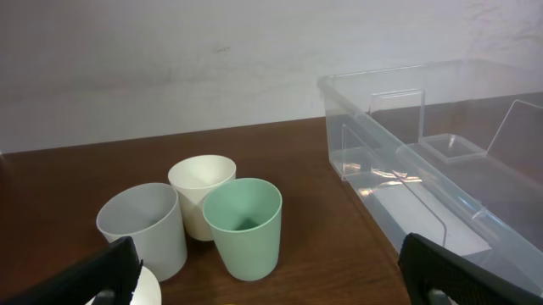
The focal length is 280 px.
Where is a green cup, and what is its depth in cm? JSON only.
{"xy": [243, 202], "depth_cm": 30.5}
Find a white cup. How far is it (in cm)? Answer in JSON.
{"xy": [140, 214], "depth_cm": 30.5}
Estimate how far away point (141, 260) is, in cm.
25.1
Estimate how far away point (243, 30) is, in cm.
54.3
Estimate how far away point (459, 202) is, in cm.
16.2
